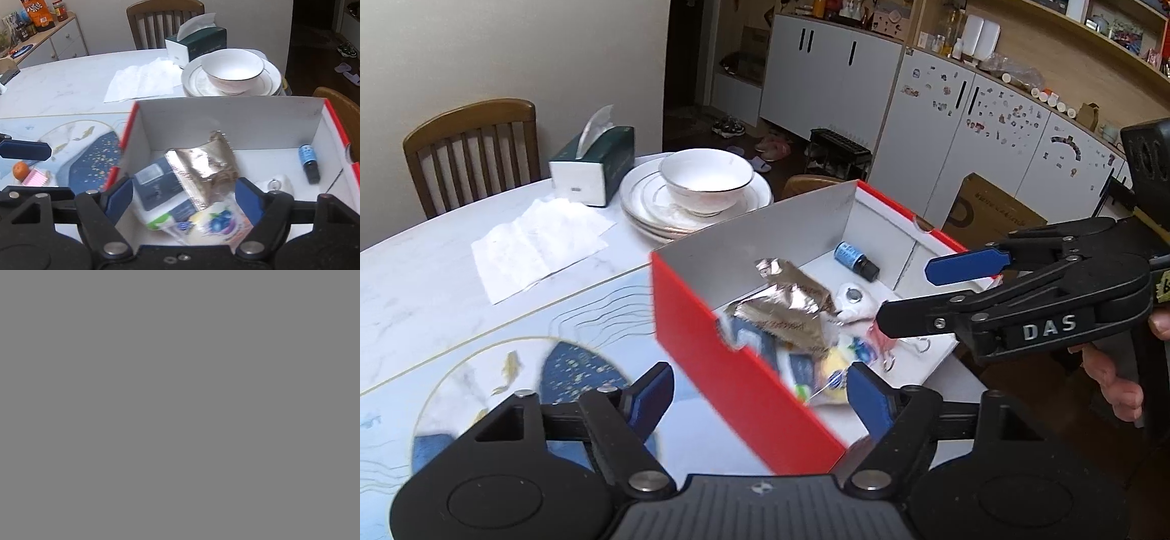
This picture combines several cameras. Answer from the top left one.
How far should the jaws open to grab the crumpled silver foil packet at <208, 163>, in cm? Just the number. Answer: 8.1
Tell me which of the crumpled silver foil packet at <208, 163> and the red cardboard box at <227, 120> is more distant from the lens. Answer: red cardboard box
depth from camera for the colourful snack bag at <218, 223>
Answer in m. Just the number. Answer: 0.245
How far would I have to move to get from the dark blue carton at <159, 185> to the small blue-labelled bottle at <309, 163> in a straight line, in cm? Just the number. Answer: 22.5
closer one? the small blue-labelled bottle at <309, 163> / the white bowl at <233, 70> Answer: small blue-labelled bottle
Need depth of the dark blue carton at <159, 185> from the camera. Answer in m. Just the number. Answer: 0.284
